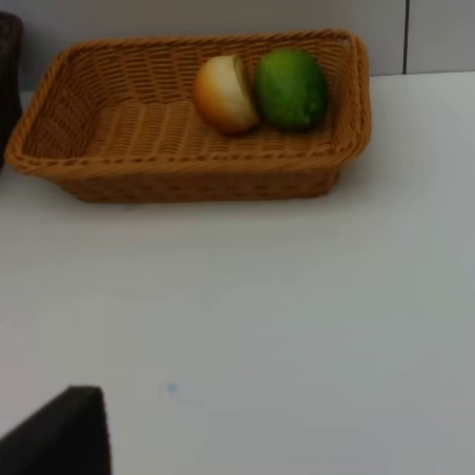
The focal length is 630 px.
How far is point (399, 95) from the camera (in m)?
0.604
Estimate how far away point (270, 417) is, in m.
0.381
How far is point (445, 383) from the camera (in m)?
0.388
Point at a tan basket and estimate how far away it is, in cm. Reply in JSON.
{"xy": [77, 142], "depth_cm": 55.6}
